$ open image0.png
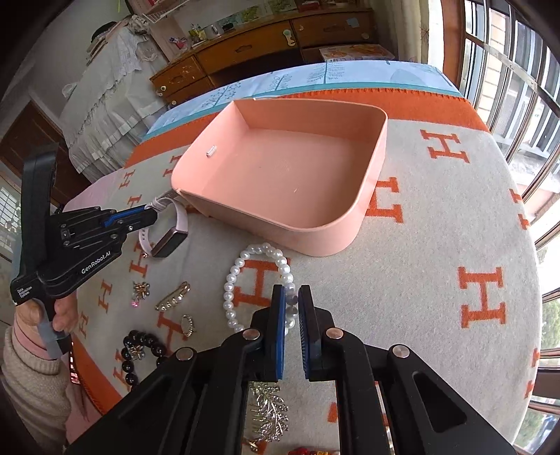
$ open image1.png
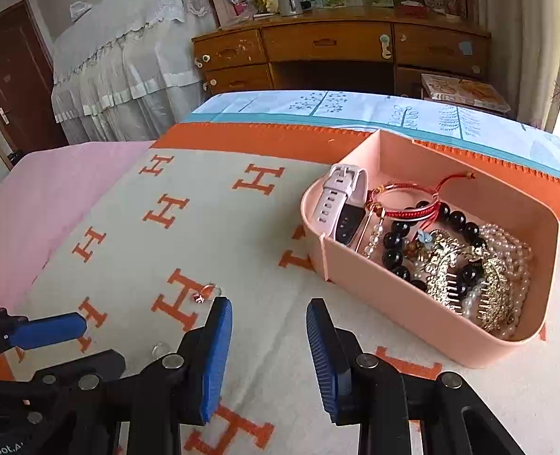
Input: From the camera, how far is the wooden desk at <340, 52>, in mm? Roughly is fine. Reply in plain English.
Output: The distance from the camera to the wooden desk at <340, 52> is 890mm.
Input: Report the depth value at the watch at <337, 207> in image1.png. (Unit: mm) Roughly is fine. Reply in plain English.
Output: Relative to the camera, the watch at <337, 207> in image1.png sits at a depth of 170mm.
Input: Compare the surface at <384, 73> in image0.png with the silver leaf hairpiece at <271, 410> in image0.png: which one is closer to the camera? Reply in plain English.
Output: From the camera's viewpoint, the closer of the surface at <384, 73> in image0.png and the silver leaf hairpiece at <271, 410> in image0.png is the silver leaf hairpiece at <271, 410> in image0.png.
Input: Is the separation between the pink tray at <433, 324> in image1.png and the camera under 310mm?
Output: Yes
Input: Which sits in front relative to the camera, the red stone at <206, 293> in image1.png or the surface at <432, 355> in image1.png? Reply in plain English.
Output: Of the surface at <432, 355> in image1.png and the red stone at <206, 293> in image1.png, the one nearer the lens is the surface at <432, 355> in image1.png.
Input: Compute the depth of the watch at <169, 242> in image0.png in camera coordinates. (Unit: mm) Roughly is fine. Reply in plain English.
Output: The watch at <169, 242> in image0.png sits 194mm from the camera.
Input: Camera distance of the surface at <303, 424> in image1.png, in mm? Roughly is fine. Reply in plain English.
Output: The surface at <303, 424> in image1.png lies at roughly 130mm from the camera.
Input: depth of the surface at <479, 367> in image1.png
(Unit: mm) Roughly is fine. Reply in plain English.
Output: The camera's distance to the surface at <479, 367> in image1.png comes out to 125mm.
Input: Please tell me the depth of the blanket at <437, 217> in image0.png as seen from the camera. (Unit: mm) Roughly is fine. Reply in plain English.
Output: The blanket at <437, 217> in image0.png appears at a camera distance of 140mm.
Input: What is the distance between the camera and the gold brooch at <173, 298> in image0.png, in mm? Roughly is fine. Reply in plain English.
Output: Seen from the camera, the gold brooch at <173, 298> in image0.png lies at a depth of 180mm.
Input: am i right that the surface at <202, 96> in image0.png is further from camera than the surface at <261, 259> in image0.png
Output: Yes
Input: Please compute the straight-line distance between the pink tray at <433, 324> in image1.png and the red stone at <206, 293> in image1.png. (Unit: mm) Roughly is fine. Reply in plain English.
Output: The distance from the pink tray at <433, 324> in image1.png to the red stone at <206, 293> in image1.png is 156mm.
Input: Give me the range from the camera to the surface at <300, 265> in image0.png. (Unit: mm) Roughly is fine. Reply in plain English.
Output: The distance from the camera to the surface at <300, 265> in image0.png is 159mm.
